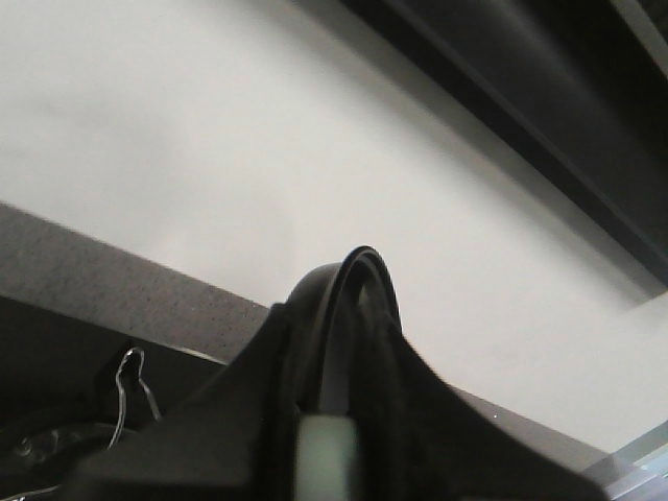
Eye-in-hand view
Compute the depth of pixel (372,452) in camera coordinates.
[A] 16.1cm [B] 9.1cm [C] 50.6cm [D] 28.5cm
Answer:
B
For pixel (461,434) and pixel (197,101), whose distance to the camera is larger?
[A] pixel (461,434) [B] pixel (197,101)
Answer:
B
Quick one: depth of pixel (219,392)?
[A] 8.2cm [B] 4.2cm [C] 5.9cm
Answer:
A
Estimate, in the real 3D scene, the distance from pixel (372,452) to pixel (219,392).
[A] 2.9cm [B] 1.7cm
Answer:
A
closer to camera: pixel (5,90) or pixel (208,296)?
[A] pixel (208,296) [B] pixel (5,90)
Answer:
B
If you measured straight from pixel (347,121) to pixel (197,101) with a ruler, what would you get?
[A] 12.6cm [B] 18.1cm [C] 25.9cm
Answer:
A
